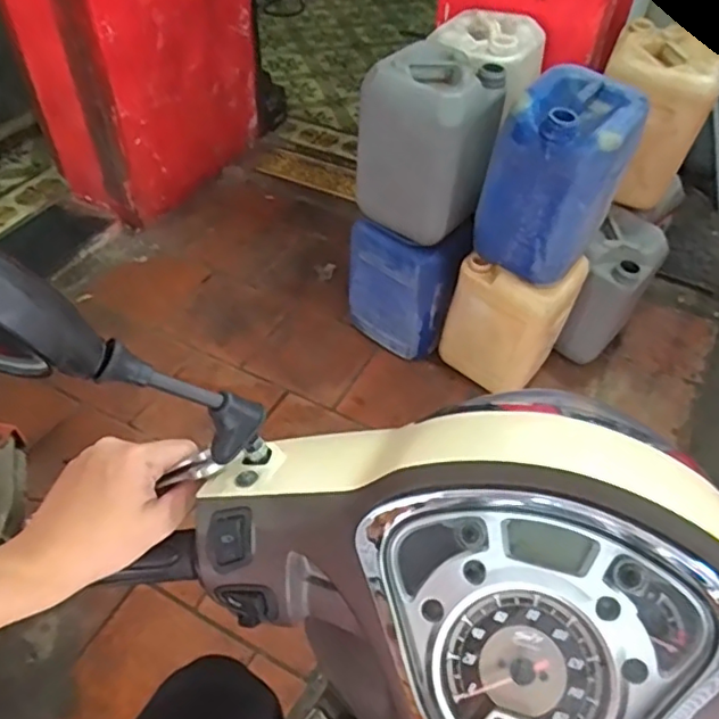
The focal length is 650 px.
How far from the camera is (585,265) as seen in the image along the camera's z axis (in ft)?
5.339

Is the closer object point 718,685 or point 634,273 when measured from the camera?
point 718,685

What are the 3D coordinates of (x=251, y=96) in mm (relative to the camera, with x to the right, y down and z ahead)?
(-426, -1044, 2561)

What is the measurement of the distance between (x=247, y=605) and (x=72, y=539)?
0.373ft

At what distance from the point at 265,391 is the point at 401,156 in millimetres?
693

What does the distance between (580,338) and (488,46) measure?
0.790m

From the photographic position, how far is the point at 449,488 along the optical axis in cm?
36.3

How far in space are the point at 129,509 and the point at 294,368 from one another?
1.450 meters

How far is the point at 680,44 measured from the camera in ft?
5.202

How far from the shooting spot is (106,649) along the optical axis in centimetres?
135.6

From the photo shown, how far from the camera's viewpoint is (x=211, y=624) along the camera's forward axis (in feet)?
4.509

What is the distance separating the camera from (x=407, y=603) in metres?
0.367

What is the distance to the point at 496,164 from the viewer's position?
1.401 meters

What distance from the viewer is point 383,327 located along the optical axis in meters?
1.856

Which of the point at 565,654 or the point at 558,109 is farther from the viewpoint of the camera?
the point at 558,109

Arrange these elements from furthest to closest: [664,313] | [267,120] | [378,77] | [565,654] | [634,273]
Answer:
[267,120] → [664,313] → [634,273] → [378,77] → [565,654]

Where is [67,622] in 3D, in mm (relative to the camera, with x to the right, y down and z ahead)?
(-624, 564, 1383)

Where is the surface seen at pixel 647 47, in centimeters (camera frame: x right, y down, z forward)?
(71.9, -77.8, 161.1)

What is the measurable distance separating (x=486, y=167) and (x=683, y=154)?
21.29 inches

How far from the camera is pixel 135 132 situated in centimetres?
205.6

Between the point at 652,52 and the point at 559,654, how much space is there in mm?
1669

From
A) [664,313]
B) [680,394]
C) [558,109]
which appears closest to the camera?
[558,109]

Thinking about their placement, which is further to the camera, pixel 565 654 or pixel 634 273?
pixel 634 273
